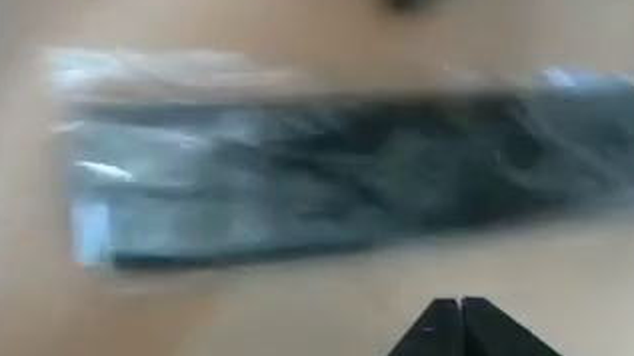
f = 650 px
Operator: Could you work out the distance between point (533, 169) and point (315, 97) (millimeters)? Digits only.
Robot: 50
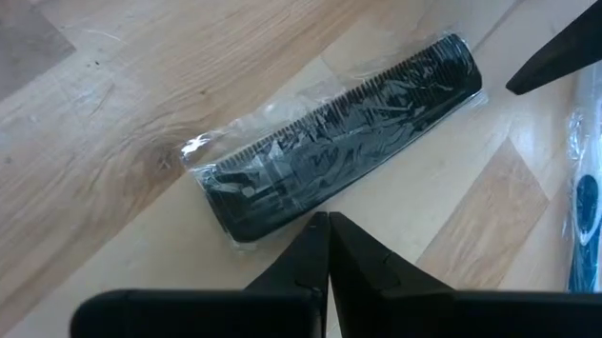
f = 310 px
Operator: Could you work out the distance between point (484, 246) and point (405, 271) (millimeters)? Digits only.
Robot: 87
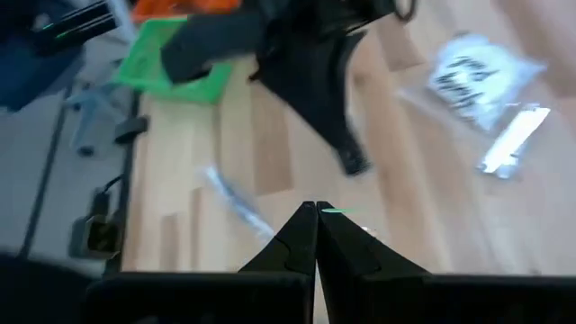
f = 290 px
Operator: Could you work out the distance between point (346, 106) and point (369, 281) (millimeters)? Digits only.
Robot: 169
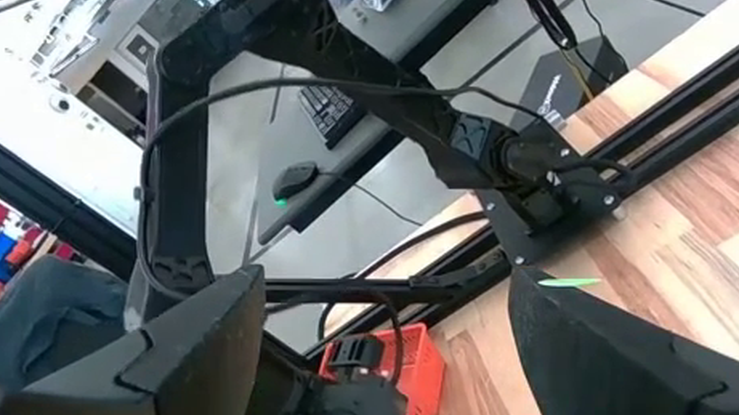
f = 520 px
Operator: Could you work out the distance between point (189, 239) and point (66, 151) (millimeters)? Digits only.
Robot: 4295
